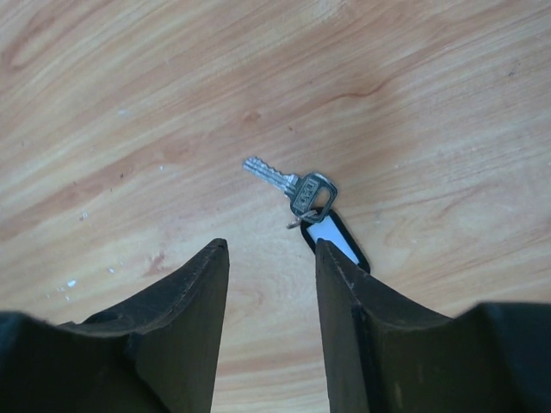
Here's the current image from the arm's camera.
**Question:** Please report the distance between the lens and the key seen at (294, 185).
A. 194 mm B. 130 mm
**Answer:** A.

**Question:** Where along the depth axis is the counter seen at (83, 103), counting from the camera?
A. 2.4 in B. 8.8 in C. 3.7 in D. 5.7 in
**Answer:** B.

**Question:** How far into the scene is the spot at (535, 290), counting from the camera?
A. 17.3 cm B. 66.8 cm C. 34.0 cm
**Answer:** A.

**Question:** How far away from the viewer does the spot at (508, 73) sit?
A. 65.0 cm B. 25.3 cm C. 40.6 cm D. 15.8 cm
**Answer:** D.

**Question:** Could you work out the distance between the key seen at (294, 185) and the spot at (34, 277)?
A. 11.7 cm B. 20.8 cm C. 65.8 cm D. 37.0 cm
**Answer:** B.

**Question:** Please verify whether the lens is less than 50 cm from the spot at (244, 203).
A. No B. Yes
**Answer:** B.

